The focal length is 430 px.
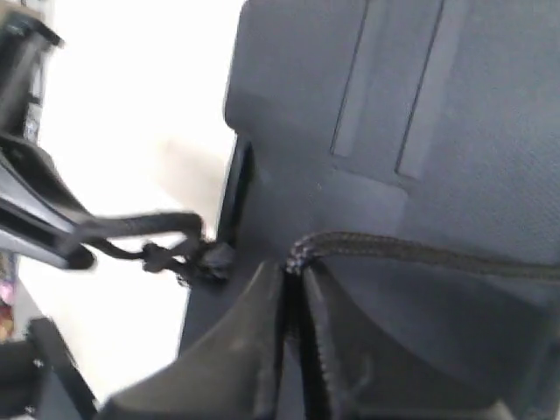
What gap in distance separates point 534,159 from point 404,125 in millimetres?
55

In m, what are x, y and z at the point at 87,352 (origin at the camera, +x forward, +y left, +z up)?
(0.557, 0.246, -0.204)

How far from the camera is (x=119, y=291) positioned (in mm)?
506

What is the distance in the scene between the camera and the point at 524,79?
16.1 centimetres

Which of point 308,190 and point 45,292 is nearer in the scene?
point 308,190

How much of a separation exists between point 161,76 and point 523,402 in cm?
43.3

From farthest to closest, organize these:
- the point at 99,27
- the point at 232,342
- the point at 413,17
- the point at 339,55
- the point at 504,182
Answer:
the point at 99,27 → the point at 339,55 → the point at 413,17 → the point at 504,182 → the point at 232,342

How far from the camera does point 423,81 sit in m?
0.187

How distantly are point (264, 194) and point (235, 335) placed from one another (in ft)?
0.576

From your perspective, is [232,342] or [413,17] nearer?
[232,342]

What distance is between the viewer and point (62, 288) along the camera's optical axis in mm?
629

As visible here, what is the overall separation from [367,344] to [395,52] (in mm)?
157

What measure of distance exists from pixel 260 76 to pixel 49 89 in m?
0.611

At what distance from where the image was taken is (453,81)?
17.9cm

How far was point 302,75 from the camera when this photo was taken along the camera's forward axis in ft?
0.772

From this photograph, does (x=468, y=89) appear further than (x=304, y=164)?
No

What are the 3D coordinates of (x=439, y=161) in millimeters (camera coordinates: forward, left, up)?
(179, -66, 13)

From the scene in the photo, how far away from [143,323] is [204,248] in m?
0.234

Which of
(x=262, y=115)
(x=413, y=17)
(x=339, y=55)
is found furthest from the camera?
(x=262, y=115)

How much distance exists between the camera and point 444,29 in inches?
7.23

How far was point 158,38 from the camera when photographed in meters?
0.480

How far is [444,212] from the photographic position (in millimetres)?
175

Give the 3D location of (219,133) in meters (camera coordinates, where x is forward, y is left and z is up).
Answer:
(0.391, 0.054, 0.054)
